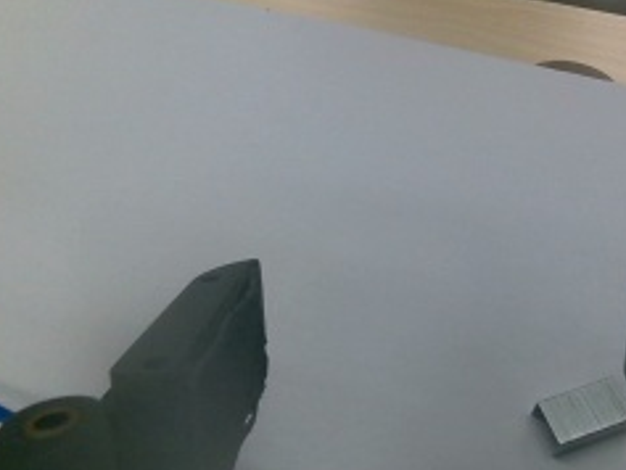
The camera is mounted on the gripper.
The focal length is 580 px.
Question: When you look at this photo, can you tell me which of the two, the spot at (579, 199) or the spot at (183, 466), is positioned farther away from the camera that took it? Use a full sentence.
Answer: Comparing how far the spot at (579, 199) and the spot at (183, 466) are from the camera, the farther is the spot at (579, 199).

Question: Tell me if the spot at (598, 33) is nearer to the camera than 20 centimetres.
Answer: No

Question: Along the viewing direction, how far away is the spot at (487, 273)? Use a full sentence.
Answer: The depth at the spot at (487, 273) is 17.6 centimetres.

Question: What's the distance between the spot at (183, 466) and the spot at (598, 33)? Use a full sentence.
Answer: A string stretched from the spot at (183, 466) to the spot at (598, 33) would measure 31.5 centimetres.

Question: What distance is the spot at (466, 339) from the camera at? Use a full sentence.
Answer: From the look of it, the spot at (466, 339) is 16.1 centimetres from the camera.

